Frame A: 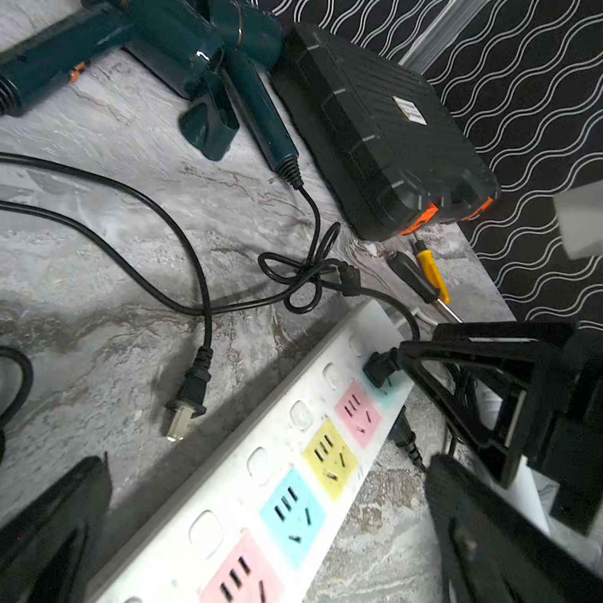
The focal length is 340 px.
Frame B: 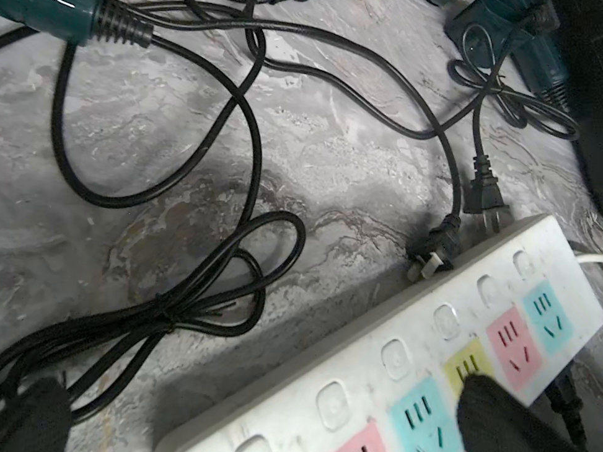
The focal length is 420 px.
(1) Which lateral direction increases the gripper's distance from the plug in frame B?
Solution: left
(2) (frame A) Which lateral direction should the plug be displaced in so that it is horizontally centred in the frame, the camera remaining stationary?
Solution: right
